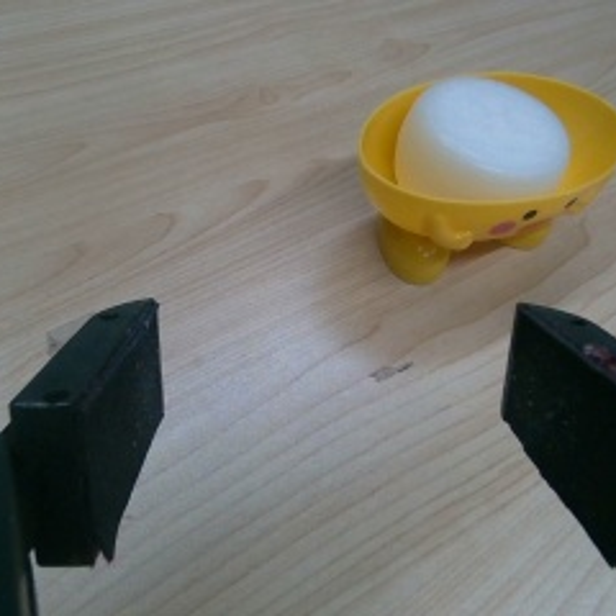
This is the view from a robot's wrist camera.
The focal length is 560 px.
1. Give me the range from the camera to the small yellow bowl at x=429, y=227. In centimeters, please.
roughly 21.3 centimeters
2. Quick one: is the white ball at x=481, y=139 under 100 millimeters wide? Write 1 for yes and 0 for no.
1
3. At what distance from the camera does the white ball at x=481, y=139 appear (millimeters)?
roughly 208 millimeters
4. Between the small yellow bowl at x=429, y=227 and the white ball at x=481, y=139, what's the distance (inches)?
roughly 1.5 inches
